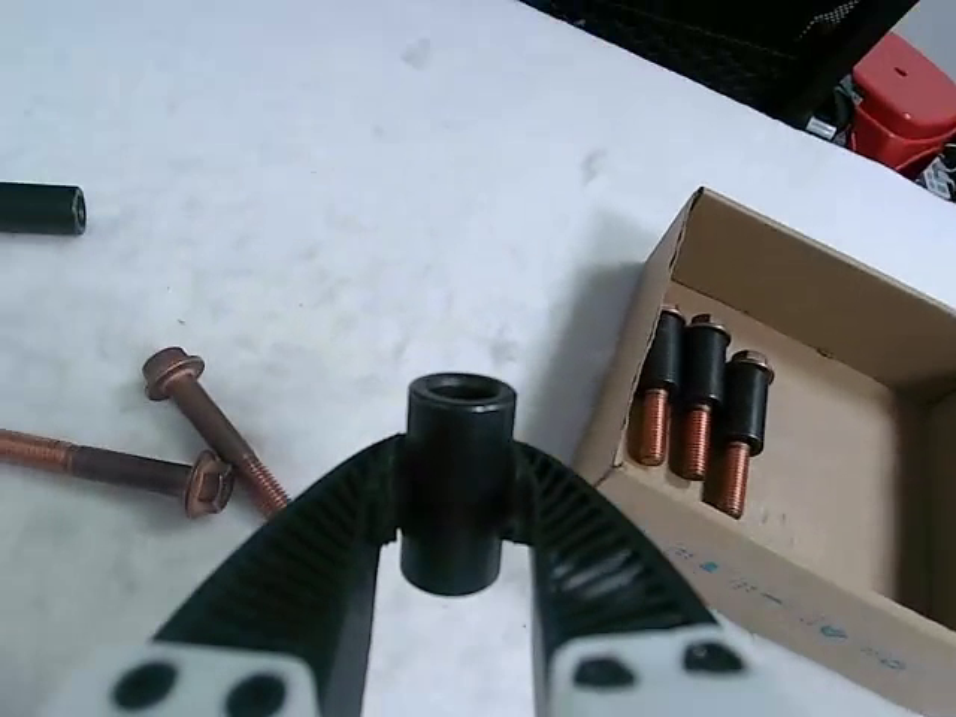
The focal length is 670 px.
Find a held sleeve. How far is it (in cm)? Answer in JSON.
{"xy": [457, 478], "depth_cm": 11.9}
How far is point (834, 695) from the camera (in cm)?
23.0
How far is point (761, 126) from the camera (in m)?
0.41
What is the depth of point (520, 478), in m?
0.12
